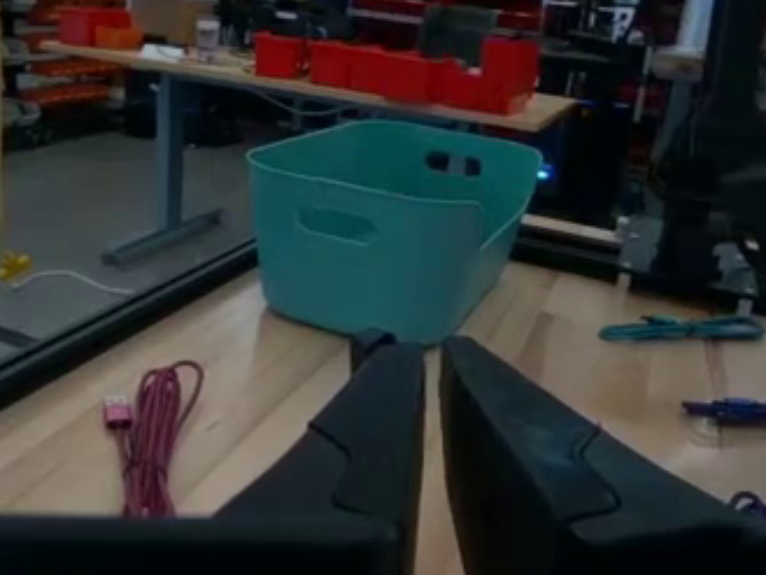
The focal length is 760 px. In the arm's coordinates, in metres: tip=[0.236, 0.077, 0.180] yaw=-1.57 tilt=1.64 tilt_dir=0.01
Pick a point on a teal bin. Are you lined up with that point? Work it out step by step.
Teal bin: pixel (392, 201)
Where the gripper would land if lowered straight down: below the image
Error right in the image ~ 0.009 m
Error up in the image ~ 0.390 m
Image right, in the arm's axes = (cos(yaw), sin(yaw)) = (cos(-1.57), sin(-1.57)) = (0.001, -1.000)
Image up, in the arm's axes = (-sin(yaw), cos(yaw)) = (1.000, 0.001)
Move = error right * image right + error up * image up = 0.009 * (0.001, -1.000) + 0.390 * (1.000, 0.001) = (0.390, -0.009) m
New position = tip + move = (0.236, 0.077) + (0.390, -0.009) = (0.626, 0.068) m
Length of the move = sqrt(0.390**2 + (-0.009)**2) = 0.390 m
Lined up (within 0.02 m)? 0.390 >= 0.02, so no
